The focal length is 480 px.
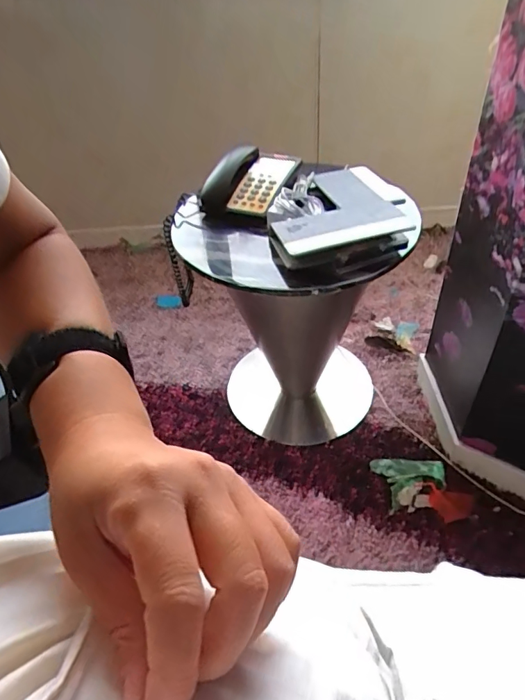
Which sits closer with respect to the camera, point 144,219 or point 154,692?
point 154,692

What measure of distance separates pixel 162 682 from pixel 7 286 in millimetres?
251

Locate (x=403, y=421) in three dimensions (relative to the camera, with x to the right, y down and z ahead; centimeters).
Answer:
(35.3, 17.8, 120.7)

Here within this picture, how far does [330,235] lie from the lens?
2.642ft

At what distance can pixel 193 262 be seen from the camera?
856mm

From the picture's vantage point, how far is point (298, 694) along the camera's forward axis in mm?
173

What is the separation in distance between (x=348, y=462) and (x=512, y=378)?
0.411 metres

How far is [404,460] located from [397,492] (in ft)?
0.319

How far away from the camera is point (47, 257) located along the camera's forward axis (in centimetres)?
31.3

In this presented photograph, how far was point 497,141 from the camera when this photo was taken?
2.595 ft

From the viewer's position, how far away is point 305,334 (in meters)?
0.961

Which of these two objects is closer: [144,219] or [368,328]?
[368,328]

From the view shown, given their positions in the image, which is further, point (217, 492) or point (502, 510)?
point (502, 510)

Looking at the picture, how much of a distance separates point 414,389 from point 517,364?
15.72 inches

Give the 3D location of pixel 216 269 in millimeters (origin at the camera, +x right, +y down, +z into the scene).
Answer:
(-80, -140, 841)

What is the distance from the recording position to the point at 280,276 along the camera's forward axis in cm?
83.3

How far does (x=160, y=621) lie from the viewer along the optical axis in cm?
14.6

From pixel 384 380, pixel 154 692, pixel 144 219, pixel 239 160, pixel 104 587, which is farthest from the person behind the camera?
pixel 144 219

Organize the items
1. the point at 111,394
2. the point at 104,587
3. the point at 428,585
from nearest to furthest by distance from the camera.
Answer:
the point at 104,587, the point at 111,394, the point at 428,585

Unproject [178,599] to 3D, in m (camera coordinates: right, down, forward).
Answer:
(-0.025, 0.076, 0.146)

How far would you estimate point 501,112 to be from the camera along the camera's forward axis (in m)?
0.755

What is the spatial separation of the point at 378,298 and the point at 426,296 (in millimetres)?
145

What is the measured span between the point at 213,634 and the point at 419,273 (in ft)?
5.056
